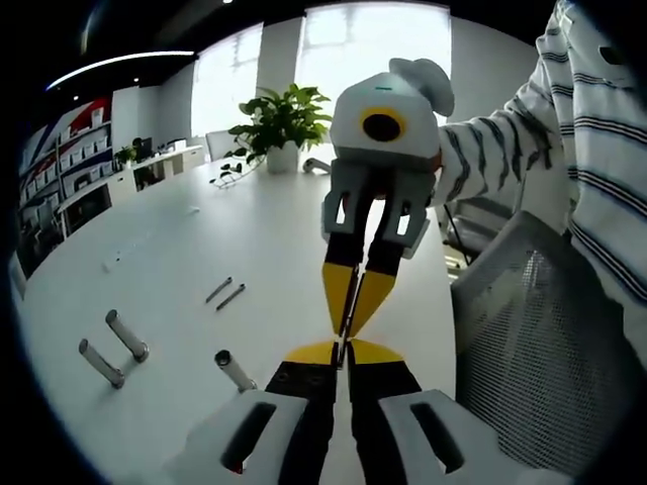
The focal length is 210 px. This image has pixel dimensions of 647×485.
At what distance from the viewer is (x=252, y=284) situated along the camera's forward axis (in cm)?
26.9

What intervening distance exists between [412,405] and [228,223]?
449 mm

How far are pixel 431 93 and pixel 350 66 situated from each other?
2.548 metres

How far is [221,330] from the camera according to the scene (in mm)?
200

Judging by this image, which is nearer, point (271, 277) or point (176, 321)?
point (176, 321)

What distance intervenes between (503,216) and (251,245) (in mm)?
1595

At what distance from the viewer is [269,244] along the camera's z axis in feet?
1.162

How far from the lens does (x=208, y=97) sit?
252.3cm

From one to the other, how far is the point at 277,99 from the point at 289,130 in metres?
0.164

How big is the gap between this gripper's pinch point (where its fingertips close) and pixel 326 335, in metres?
0.106

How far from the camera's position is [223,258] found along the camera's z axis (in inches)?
12.20

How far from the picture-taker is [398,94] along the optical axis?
100mm

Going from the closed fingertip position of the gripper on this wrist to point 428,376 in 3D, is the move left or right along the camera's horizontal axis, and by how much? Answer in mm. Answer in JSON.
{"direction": "right", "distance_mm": 86}

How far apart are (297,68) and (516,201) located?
2.666m

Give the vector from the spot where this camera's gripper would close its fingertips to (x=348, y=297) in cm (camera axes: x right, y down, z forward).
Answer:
(0.3, -2.6, 2.2)

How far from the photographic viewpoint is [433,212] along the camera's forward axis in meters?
0.538

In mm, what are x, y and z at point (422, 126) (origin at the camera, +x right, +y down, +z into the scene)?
(52, -76, 112)

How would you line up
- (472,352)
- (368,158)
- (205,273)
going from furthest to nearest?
(205,273) > (472,352) > (368,158)

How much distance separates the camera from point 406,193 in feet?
0.499

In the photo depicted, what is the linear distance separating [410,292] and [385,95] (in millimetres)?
244

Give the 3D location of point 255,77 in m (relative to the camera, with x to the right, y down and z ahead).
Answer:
(-1.197, -2.434, 2.181)

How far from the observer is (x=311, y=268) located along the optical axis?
1.013 feet

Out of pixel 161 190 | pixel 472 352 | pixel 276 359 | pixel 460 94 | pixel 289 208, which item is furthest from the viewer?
pixel 460 94

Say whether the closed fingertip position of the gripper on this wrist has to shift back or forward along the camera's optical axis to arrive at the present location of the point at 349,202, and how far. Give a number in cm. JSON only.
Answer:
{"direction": "forward", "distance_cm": 3.9}

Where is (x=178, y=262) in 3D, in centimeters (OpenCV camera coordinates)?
(-27.0, 2.5, 28.7)

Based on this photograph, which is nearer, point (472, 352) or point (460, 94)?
point (472, 352)
